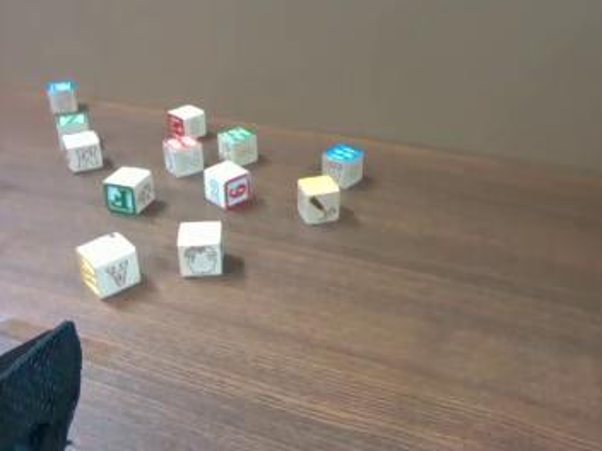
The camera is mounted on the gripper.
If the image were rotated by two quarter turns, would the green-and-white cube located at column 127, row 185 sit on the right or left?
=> right
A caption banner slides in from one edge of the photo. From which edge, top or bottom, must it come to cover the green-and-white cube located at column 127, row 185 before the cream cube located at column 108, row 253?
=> top
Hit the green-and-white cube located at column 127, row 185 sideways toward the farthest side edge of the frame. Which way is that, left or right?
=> right
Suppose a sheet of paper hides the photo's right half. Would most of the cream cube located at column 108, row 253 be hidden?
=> no
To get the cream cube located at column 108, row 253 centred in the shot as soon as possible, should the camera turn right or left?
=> left
